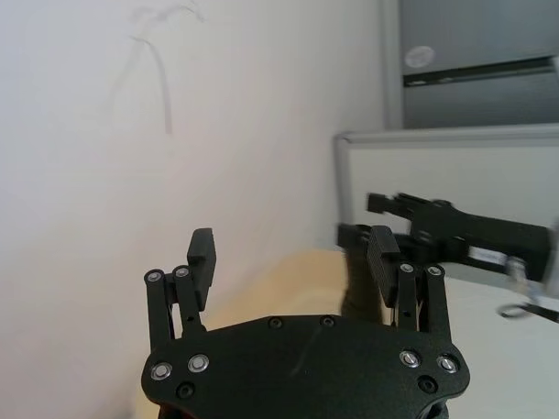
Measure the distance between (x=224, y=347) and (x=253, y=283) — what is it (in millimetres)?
468

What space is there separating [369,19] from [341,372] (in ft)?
2.911

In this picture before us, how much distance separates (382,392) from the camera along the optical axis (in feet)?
0.317

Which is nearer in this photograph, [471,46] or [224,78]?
[224,78]

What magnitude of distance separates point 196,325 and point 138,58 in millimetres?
302

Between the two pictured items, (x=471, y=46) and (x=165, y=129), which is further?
(x=471, y=46)

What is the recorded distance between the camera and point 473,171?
665 mm

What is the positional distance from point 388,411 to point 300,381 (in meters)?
0.024

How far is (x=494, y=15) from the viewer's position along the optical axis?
818 mm

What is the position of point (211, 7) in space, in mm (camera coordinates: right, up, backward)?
(-78, 230, -408)

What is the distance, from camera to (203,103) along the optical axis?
0.428 meters

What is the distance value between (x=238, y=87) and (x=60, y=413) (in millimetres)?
415

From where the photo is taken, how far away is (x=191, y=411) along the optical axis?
0.094 meters

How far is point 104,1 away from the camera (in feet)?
1.015

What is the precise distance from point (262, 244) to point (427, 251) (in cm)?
35.2

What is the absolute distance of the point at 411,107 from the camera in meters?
0.970

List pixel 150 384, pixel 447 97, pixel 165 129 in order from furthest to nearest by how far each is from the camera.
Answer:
pixel 447 97
pixel 165 129
pixel 150 384

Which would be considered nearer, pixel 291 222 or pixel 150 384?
pixel 150 384

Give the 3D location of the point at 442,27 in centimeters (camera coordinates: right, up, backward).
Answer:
(40.1, 44.7, -87.7)

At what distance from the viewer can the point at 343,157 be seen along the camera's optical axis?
774mm

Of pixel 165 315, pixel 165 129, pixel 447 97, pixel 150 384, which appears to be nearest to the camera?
pixel 150 384

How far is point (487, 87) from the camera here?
86.9cm

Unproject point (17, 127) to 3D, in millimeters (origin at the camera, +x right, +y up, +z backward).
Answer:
(-204, 64, -279)
